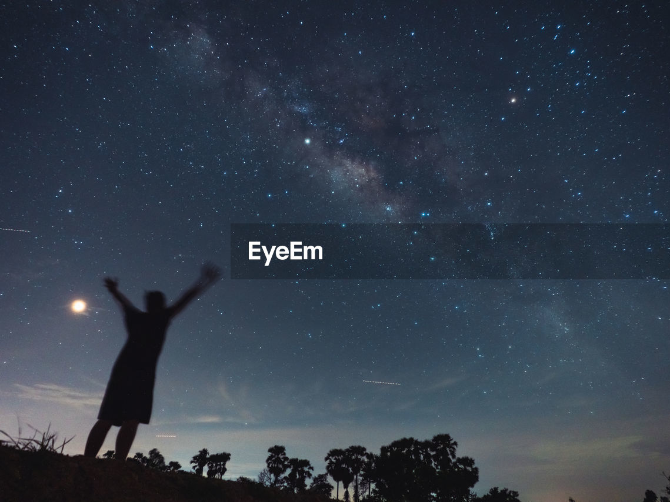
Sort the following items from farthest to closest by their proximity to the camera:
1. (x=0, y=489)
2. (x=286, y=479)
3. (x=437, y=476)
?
1. (x=286, y=479)
2. (x=437, y=476)
3. (x=0, y=489)

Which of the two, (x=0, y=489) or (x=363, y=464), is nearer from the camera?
(x=0, y=489)

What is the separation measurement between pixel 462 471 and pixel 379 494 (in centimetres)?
1015

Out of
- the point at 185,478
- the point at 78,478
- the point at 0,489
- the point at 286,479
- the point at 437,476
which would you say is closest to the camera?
the point at 0,489

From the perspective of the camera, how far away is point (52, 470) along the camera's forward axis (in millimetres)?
3490

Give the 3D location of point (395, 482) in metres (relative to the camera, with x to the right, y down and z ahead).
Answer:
(6.88, 26.03, 40.51)

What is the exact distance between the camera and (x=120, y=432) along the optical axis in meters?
3.98

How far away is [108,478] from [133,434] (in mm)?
426

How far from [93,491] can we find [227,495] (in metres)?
1.89

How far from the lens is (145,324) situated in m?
4.21

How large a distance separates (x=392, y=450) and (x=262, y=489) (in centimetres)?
4469

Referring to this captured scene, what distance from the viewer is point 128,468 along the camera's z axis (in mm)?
4228

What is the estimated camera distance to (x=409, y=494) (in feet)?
125

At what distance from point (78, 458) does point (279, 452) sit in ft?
177

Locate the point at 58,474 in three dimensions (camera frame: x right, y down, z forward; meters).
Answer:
(-2.59, 2.11, 3.48)

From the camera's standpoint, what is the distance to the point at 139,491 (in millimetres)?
3935

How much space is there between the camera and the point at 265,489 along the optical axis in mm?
5484

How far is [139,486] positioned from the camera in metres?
4.02

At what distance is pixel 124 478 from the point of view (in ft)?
13.1

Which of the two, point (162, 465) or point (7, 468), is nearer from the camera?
point (7, 468)

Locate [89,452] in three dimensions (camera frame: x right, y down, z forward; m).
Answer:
(-2.63, 2.19, 3.99)

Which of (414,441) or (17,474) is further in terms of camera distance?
(414,441)

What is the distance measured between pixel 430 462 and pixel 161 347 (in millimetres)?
47557
